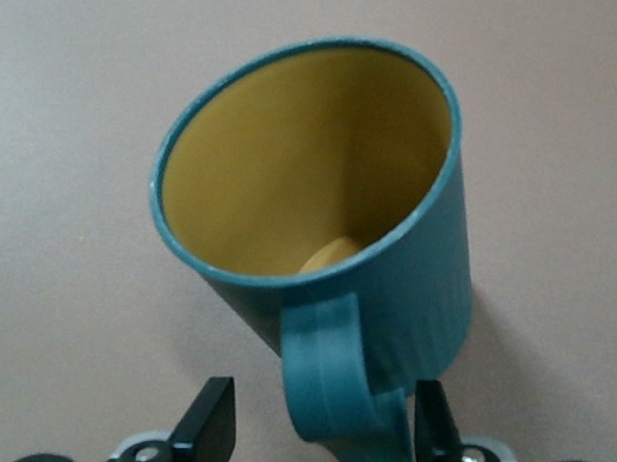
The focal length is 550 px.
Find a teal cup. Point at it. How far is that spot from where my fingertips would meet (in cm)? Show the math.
Where the fingertips would meet: pixel (323, 425), depth: about 16.4 cm
Teal cup: pixel (307, 178), depth: about 20.2 cm
Forward = object depth - fingertip depth = 20.2 - 16.4 = 3.8 cm
Right of the fingertips: about -0.8 cm
Down from the fingertips: about -7.8 cm
Distance = sqrt(forward^2 + right^2 + down^2) = sqrt(3.8^2 + (-0.8)^2 + (-7.8)^2) = 8.7 cm
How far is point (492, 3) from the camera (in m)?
0.310
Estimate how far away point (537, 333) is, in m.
0.194
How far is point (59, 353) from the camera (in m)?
0.234
